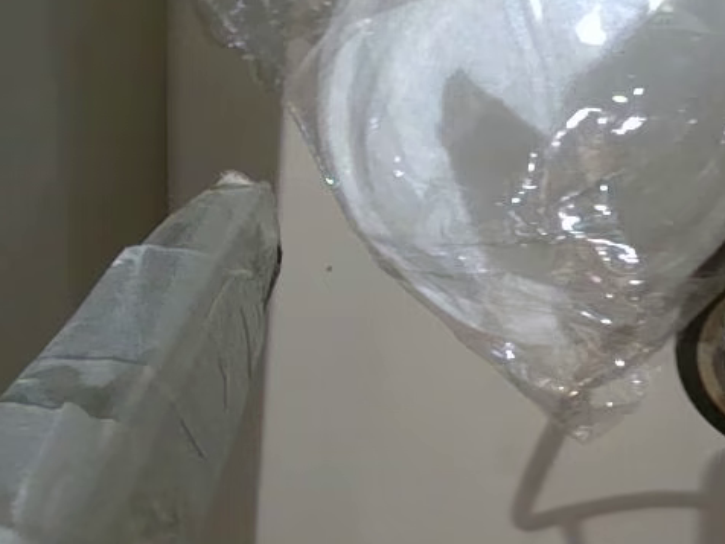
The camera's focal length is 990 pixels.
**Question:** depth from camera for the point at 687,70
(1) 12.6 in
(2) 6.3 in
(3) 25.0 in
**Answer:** (2)

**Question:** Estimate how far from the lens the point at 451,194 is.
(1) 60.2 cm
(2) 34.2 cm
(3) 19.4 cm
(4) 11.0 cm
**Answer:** (3)

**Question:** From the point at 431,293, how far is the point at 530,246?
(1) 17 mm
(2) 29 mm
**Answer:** (2)

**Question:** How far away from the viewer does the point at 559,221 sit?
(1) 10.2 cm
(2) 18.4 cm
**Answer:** (2)

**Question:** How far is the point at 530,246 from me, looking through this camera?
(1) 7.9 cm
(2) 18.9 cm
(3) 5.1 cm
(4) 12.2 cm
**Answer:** (2)

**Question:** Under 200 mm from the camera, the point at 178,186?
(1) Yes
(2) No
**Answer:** (2)

